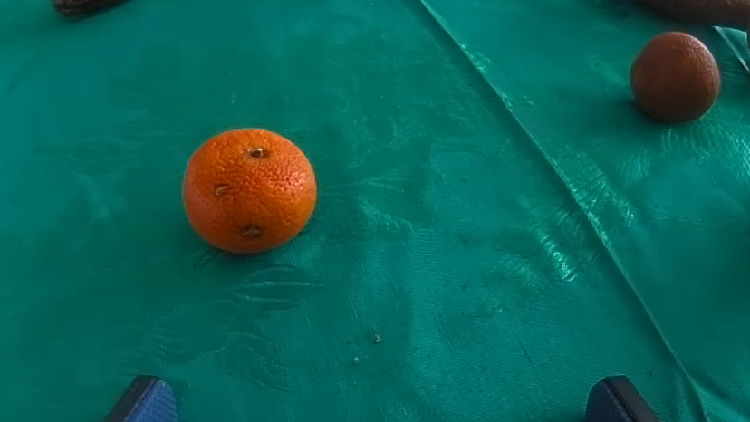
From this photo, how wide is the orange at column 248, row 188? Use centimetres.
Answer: That'd be about 3.3 centimetres.
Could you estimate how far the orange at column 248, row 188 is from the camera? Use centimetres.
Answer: Looks like 12.9 centimetres.
